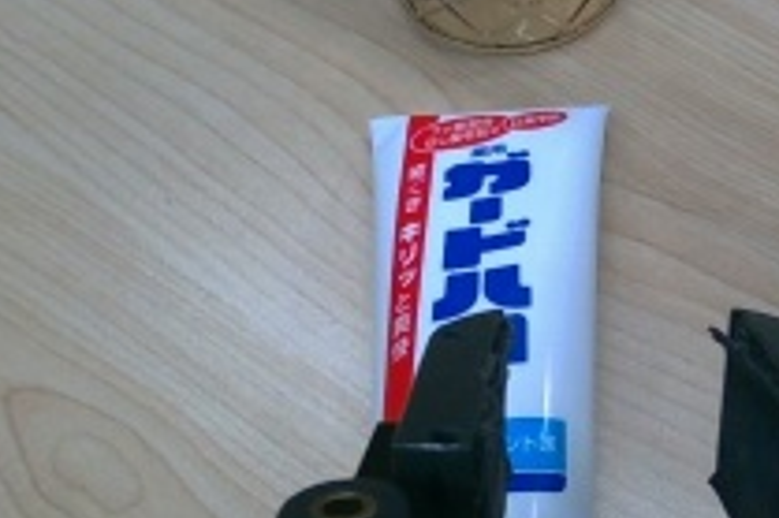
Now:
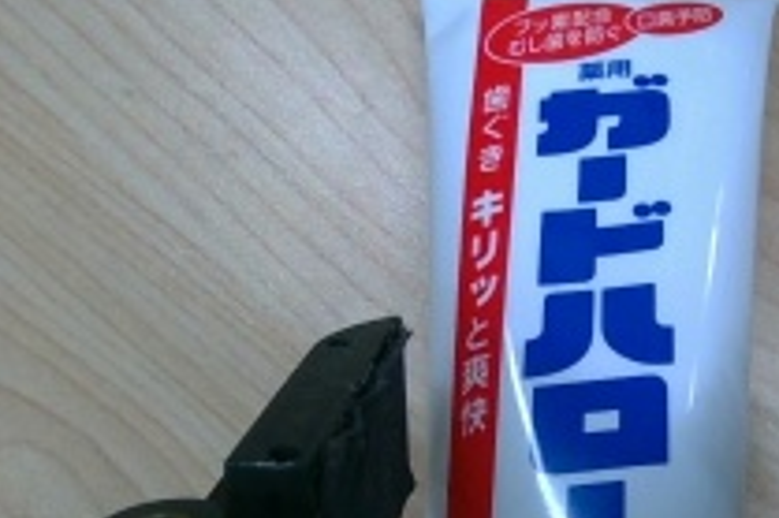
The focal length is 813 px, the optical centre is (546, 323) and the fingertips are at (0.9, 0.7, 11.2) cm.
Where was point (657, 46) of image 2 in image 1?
[523, 136]
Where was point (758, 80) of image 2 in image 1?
[594, 153]
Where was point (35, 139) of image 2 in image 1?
[102, 235]
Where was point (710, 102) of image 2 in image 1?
[558, 164]
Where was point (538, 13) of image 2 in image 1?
[445, 123]
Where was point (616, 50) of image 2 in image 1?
[496, 139]
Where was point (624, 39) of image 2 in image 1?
[501, 133]
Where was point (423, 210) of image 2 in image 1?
[369, 255]
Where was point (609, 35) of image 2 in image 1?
[491, 132]
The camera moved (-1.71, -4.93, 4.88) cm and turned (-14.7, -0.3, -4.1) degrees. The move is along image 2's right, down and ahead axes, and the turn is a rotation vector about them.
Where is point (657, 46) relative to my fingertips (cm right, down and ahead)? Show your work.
Same point in image 1: (523, 136)
Lens distortion: small
With the camera's turn undone = (523, 136) rotated by (14.7, 0.3, 4.1) degrees = (548, -104)
Shift in y = -104 - 46 = -150 px
Pixels from centre = -104 - 323 = -427 px
Depth = (focal length * move down - pixels from centre * move ahead) / shift = (813 * (-4.93) - (-427) * 4.88) / (-150) = (-4008.09 - (-2083.76)) / (-150) = -1924.33 / (-150) = 12.8 cm
Right of the camera = (x - centre x) * depth / focal length = (657 - 546) * 12.8 / 813 = 1.7 cm
Down from the camera = (y - centre y) * depth / focal length = (46 - 323) * 12.8 / 813 = -4.4 cm
From the fingertips = (right, down, depth) - fingertips = (1.7, -4.4, 12.8) - (0.9, 0.7, 11.2) = (0.8, -5.1, 1.6) cm
If I closed now, would that point be between the fingertips? no
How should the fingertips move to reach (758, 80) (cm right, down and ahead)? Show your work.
Same point in image 1: (594, 153)
Lens distortion: small
With the camera's turn undone = (594, 153) rotated by (14.7, 0.3, 4.1) degrees = (624, -78)
Shift in y = -78 - 80 = -158 px
Pixels from centre = -78 - 323 = -401 px
Depth = (focal length * move down - pixels from centre * move ahead) / shift = (813 * (-4.93) - (-401) * 4.88) / (-158) = (-4008.09 - (-1956.88)) / (-158) = -2051.21 / (-158) = 13.0 cm
Right of the camera = (x - centre x) * depth / focal length = (758 - 546) * 13.0 / 813 = 3.4 cm
Down from the camera = (y - centre y) * depth / focal length = (80 - 323) * 13.0 / 813 = -3.9 cm
From the fingertips = (right, down, depth) - fingertips = (3.4, -3.9, 13.0) - (0.9, 0.7, 11.2) = (2.5, -4.6, 1.8) cm
If I closed now, would that point be between the fingertips? no
